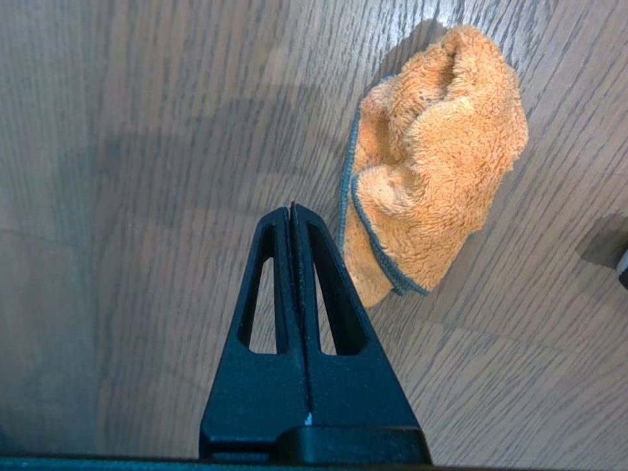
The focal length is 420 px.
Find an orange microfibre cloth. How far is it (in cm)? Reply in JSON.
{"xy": [439, 133], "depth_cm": 19.9}
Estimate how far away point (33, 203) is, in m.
0.309
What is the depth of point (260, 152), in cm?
27.1
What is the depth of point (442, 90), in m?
0.208
